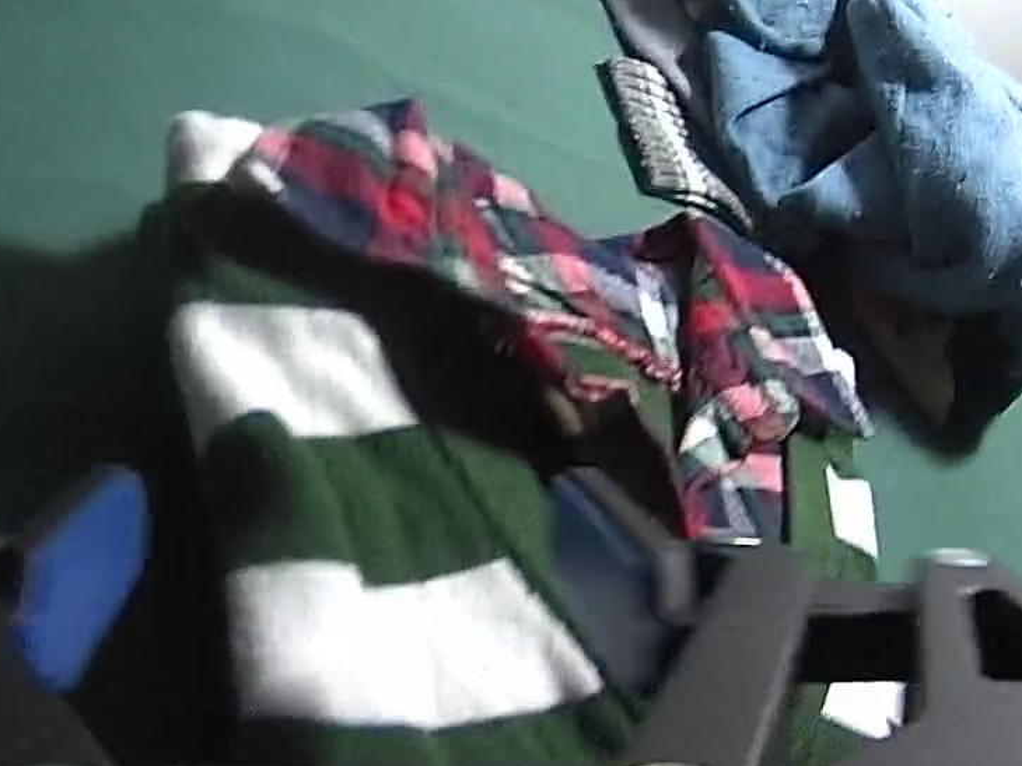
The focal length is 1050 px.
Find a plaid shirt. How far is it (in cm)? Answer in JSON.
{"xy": [683, 298], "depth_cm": 31.8}
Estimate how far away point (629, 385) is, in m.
0.26
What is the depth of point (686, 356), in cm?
29.5
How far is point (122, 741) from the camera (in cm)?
19.8
